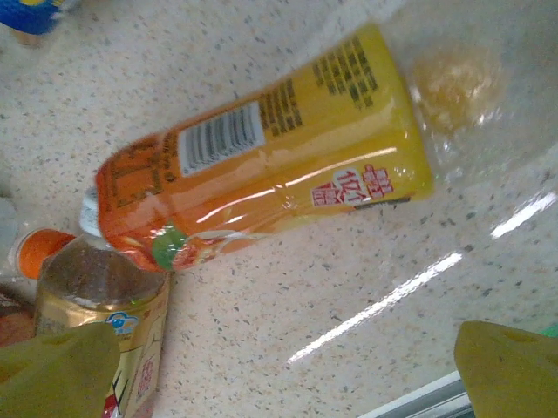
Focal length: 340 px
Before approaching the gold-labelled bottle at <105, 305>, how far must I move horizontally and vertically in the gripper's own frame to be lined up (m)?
0.084 m to the left, 0.037 m down
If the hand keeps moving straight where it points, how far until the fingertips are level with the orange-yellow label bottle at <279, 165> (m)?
0.038 m
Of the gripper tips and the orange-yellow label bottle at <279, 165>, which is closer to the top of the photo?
The orange-yellow label bottle at <279, 165>
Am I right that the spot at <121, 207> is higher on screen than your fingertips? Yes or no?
Yes
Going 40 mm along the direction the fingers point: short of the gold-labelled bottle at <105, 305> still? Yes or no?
Yes
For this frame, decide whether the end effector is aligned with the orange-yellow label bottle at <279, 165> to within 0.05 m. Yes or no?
Yes
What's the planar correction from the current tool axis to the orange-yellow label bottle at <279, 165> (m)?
0.002 m to the left, 0.037 m up
